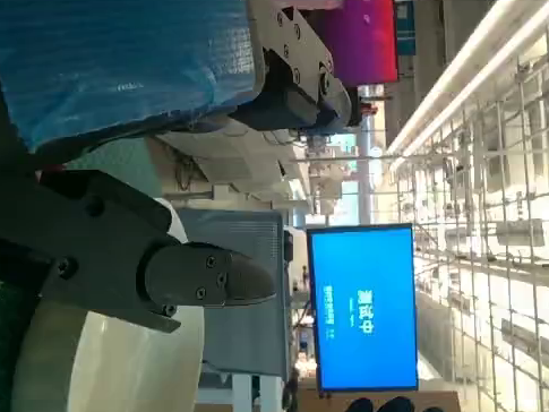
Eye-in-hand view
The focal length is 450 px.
Along the camera's viewing axis, the spot at pixel (x=272, y=170) is three hundred fifty-five centimetres out.
The spot at pixel (x=340, y=33) sits one hundred eighty-four centimetres from the camera.
The distance from the camera to the spot at pixel (x=341, y=68) is one hundred eighty-seven centimetres.
The spot at pixel (x=392, y=262) and the spot at pixel (x=340, y=33) are ninety-seven centimetres apart.
Depth-wise, of the spot at pixel (x=257, y=154) and the spot at pixel (x=317, y=234), the nearer is the spot at pixel (x=317, y=234).
The camera is separated from the spot at pixel (x=411, y=177) by five hundred forty-eight centimetres.
